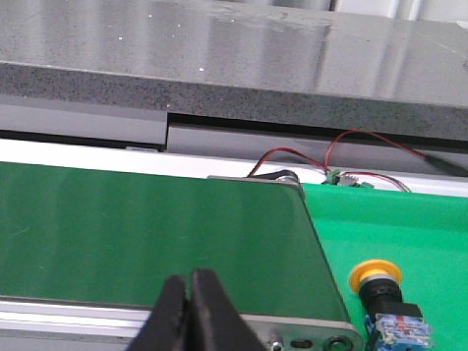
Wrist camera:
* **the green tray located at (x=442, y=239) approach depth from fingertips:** 29.7 cm.
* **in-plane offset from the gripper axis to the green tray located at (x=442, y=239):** 23.4 cm right, 13.8 cm down.
